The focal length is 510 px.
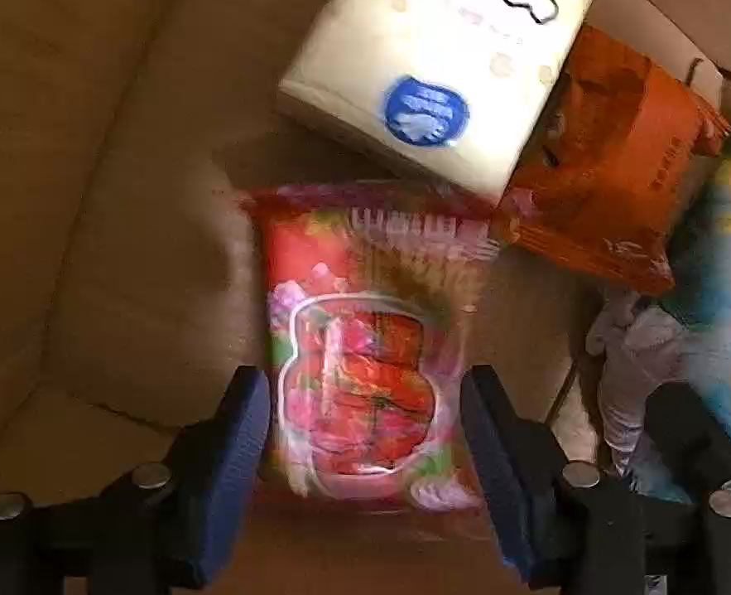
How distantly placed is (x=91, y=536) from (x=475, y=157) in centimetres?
11.7

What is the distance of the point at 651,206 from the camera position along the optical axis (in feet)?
0.483

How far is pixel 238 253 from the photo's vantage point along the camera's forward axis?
14.3 cm

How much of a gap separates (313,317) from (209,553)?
0.273 ft

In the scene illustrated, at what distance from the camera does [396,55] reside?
0.371 feet

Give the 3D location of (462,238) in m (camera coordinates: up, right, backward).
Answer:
(0.016, 0.027, -0.140)

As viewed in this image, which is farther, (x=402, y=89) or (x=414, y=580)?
(x=414, y=580)

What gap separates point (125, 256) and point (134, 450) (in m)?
0.061

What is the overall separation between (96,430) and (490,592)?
14.0cm

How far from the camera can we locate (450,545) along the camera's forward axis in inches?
6.70

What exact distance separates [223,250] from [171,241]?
1.5 cm

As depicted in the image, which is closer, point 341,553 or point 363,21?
point 363,21

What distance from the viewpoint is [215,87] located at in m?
0.127

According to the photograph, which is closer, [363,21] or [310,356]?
[363,21]

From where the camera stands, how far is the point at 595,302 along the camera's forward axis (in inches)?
7.14

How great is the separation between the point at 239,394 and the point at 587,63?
0.146m

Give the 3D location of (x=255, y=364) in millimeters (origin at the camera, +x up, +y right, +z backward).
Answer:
(-21, -34, -154)

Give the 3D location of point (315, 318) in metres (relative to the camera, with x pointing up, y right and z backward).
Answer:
(-0.006, -0.014, -0.144)

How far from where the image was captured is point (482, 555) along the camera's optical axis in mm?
170

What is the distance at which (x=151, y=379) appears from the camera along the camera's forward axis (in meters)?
0.149

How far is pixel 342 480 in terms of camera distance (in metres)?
0.158
